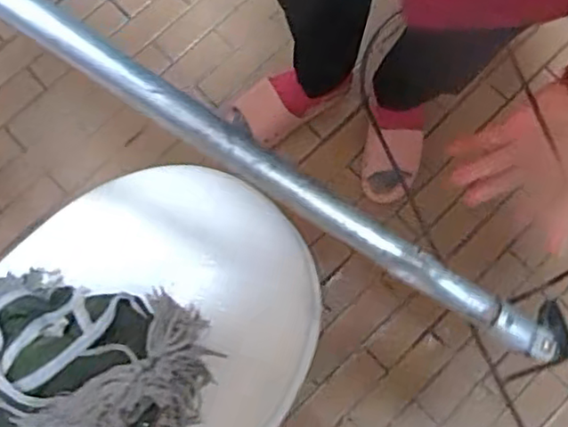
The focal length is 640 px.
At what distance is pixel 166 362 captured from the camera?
0.580 meters

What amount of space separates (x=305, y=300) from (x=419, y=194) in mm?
495

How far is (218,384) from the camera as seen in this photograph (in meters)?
0.672

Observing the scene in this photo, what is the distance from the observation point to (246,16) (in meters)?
1.177

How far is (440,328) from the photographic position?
109.7 cm

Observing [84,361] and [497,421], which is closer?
[84,361]

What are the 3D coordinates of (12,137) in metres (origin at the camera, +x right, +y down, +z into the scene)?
(-0.484, -0.139, 1.165)

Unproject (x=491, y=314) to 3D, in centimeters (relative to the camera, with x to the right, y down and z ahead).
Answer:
(15.2, 7.2, 46.8)

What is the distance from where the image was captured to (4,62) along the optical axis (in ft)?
3.888

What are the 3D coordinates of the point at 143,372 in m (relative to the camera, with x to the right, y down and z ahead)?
(-0.119, 0.134, 0.568)

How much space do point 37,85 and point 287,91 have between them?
1.500 feet

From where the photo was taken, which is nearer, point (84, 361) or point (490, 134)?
point (84, 361)

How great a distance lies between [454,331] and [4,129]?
86.8cm

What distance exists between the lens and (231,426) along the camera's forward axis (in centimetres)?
67.7

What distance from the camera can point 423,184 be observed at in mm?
1132

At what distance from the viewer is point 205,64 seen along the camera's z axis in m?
1.163

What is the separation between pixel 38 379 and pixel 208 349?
171mm

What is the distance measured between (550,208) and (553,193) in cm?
2.8

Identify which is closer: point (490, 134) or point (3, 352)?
point (3, 352)

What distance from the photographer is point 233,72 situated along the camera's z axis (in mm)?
1147

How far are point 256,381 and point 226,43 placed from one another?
694 millimetres
